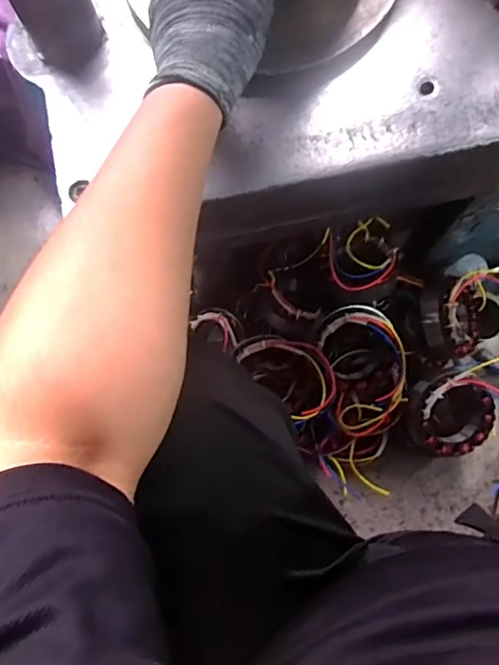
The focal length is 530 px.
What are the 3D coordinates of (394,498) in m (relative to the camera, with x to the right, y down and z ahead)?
(0.227, 0.259, 0.836)

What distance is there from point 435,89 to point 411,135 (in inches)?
2.05

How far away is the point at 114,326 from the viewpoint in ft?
0.917

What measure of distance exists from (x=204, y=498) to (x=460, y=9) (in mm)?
489

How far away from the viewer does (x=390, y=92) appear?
1.575 feet

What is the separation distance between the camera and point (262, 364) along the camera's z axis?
78.9 cm

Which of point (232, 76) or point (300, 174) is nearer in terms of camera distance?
point (232, 76)

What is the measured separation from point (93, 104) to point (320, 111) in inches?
8.48

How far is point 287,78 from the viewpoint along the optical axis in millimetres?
493

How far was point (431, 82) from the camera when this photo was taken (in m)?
0.480

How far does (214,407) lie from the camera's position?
0.359 m

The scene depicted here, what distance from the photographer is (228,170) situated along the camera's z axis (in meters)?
0.465

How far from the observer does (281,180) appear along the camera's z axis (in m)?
0.466

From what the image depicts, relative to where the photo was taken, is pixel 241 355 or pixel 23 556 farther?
pixel 241 355

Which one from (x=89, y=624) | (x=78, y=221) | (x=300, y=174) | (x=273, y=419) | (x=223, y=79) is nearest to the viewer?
(x=89, y=624)

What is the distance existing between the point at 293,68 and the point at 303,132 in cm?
5.8

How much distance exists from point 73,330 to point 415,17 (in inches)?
17.26

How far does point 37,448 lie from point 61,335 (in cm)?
5.6

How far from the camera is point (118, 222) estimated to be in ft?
0.990

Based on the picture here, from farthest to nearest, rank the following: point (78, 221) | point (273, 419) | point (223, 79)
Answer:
point (273, 419) → point (223, 79) → point (78, 221)

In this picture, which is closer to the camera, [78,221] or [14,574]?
[14,574]

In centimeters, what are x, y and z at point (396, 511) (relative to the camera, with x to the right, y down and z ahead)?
(22.8, 27.7, 83.2)

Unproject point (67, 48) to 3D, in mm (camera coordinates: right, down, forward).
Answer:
(-162, -252, 468)
